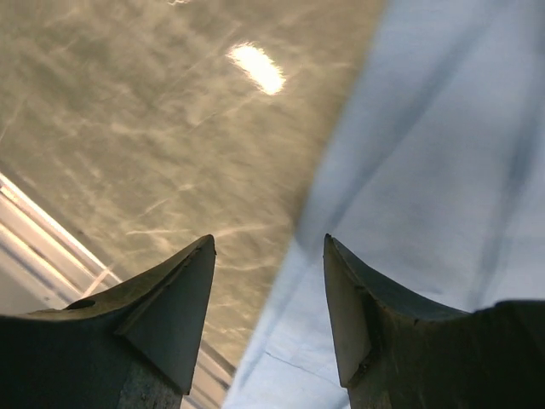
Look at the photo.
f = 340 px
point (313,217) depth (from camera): 7.5 inches
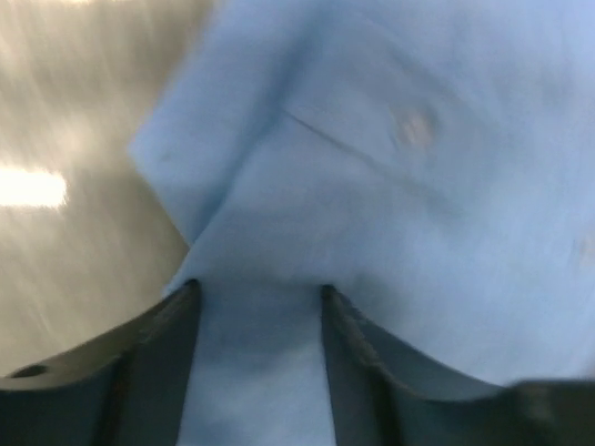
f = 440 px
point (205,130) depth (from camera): 5.1 inches
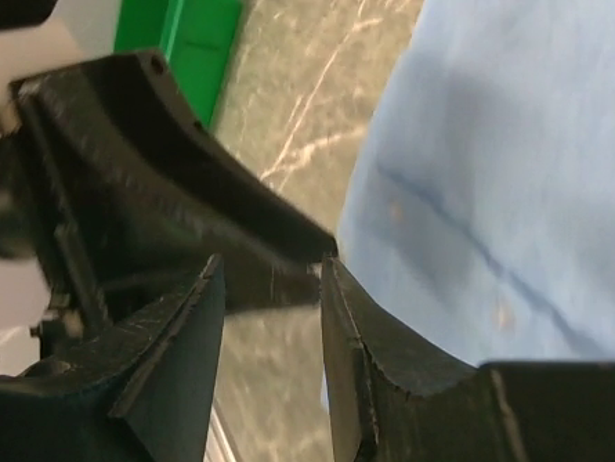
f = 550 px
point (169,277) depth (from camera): 8.1 inches
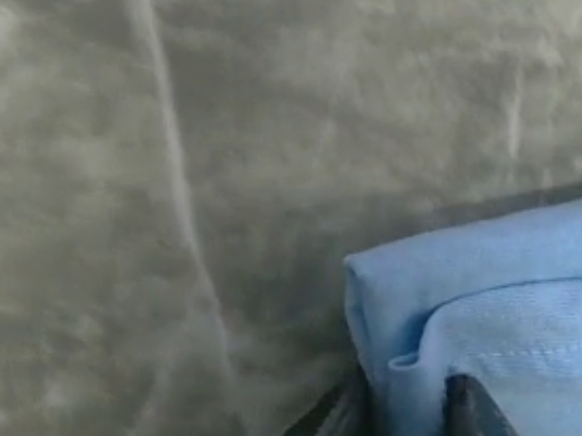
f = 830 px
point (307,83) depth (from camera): 5.4 inches
